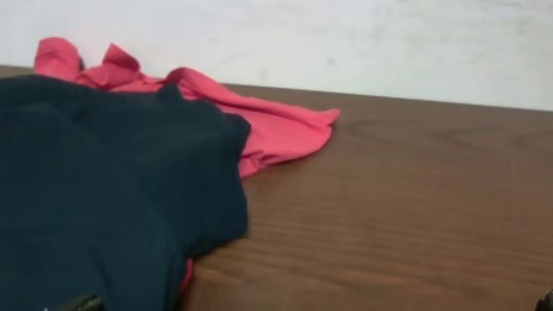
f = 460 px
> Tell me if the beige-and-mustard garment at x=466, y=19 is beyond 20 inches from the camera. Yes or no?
Not in this picture
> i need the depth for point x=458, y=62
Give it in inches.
22.9 inches
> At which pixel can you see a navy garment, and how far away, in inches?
x=27, y=211, 11.3 inches
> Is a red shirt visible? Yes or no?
Yes
